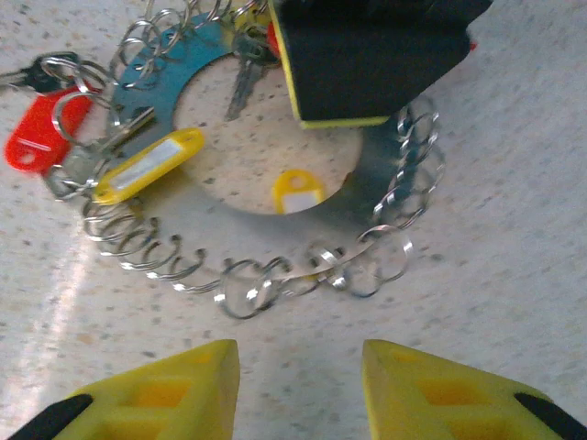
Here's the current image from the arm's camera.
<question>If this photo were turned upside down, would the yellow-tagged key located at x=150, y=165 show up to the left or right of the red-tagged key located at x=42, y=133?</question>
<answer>left</answer>
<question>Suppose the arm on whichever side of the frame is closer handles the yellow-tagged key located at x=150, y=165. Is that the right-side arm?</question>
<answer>no</answer>
